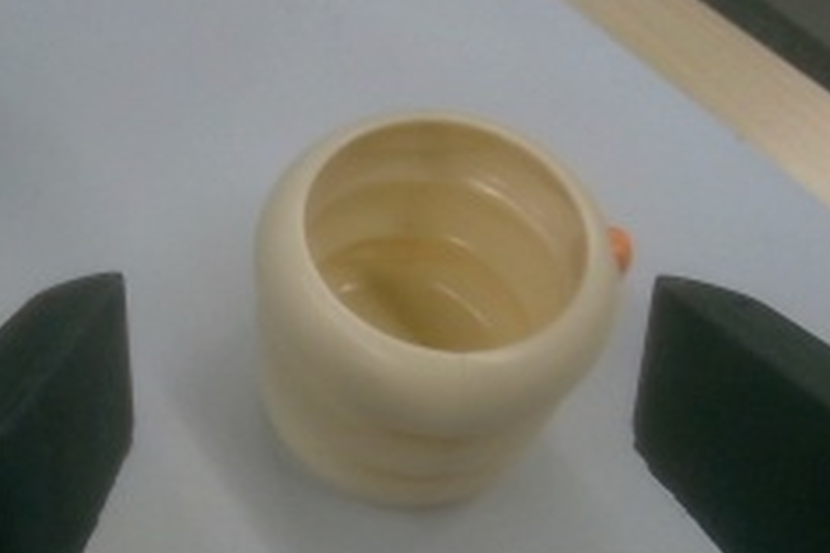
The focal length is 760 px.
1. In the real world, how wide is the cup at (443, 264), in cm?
9.9
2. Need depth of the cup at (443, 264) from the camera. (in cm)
27.2
